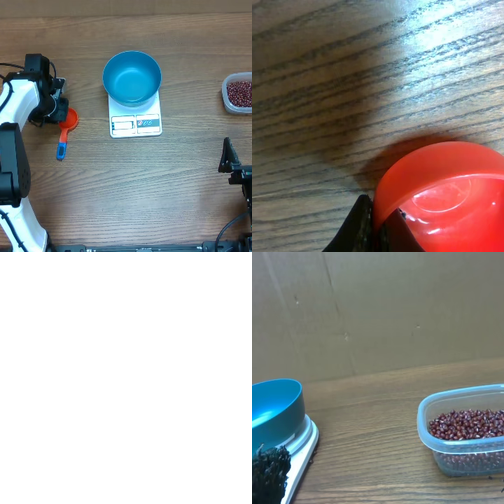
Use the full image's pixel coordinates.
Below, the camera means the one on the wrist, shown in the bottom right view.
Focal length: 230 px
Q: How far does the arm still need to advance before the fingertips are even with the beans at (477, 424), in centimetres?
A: 18.5 centimetres forward.
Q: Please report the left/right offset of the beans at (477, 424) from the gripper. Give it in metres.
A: Estimate: 0.102 metres to the right.
